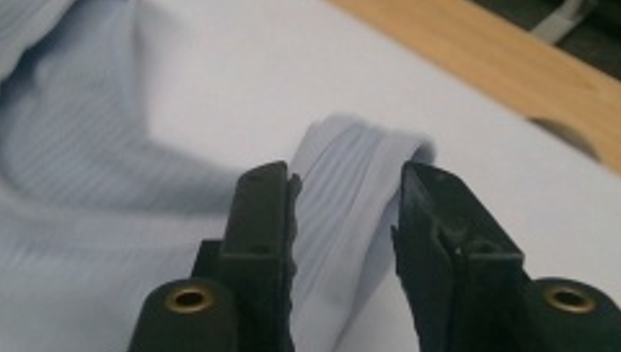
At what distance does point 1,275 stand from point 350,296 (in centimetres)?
11.4

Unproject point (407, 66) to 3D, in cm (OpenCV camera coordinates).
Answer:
(4.8, -5.5, 28.3)

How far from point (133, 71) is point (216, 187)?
69mm

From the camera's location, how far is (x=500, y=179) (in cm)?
24.5

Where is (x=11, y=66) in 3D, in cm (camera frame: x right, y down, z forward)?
(-12.0, -4.4, 22.2)

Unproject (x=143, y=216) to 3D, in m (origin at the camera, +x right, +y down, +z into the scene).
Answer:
(-0.060, 0.014, 0.199)

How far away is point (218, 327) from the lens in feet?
0.21

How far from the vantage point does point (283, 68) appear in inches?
10.60

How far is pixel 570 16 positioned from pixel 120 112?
1.53 metres

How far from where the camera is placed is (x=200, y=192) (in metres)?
0.21

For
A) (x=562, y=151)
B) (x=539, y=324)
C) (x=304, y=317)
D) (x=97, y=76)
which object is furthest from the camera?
(x=562, y=151)

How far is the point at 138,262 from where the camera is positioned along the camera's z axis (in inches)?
7.45

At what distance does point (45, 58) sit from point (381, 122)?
14.8 cm

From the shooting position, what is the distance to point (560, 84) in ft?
1.07

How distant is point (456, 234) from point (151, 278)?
0.439 ft

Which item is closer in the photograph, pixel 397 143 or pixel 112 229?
pixel 112 229

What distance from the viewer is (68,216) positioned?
0.19 meters

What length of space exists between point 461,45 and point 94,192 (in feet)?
0.76

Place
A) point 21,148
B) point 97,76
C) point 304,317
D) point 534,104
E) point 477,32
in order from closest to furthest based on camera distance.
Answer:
point 304,317 → point 21,148 → point 97,76 → point 534,104 → point 477,32

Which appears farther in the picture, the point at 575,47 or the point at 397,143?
the point at 575,47

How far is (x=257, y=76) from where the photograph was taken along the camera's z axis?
263mm

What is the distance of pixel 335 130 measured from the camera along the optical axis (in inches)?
8.95
